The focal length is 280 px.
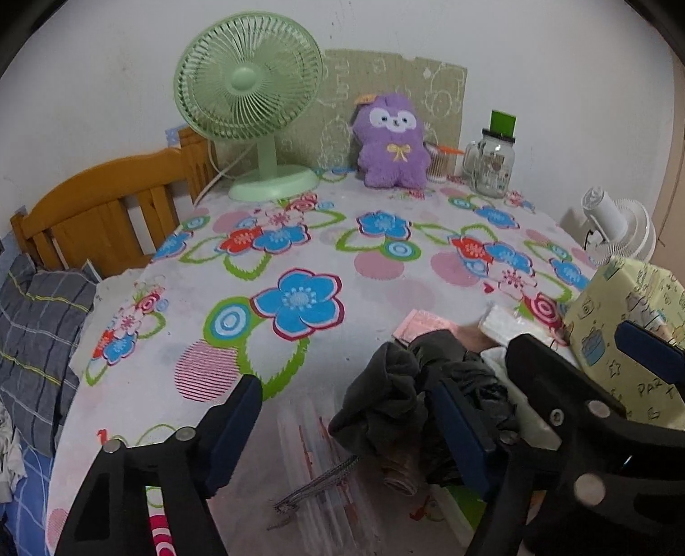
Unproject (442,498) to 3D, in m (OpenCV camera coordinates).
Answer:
(0.054, 0.116, 0.106)

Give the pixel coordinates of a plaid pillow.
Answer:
(31, 342)

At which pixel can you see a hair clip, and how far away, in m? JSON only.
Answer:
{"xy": [324, 481], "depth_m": 0.123}

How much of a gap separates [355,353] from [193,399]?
0.127 metres

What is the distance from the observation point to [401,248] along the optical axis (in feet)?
1.054

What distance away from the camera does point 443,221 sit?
38.8cm

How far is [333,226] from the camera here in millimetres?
363

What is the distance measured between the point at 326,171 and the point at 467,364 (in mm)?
530

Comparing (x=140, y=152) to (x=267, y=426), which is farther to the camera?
(x=140, y=152)

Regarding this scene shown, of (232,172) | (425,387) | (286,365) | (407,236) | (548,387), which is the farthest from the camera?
(232,172)

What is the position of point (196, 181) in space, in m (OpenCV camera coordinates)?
(-0.327, -0.224, 0.537)

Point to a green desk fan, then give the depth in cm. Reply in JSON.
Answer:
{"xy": [248, 94], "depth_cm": 29.9}

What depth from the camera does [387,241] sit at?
334 millimetres

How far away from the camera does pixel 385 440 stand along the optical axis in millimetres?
110

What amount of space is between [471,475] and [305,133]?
0.622 meters

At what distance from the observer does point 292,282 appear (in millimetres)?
270

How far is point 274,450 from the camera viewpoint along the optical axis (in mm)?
142

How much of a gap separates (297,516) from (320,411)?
7.2cm

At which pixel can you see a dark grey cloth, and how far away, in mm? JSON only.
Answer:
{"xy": [383, 396], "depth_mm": 116}

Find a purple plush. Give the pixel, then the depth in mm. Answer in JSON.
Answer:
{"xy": [391, 144], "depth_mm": 454}

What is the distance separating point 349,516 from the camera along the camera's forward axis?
4.33 inches

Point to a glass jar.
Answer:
[492,162]

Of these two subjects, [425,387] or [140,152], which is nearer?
[425,387]
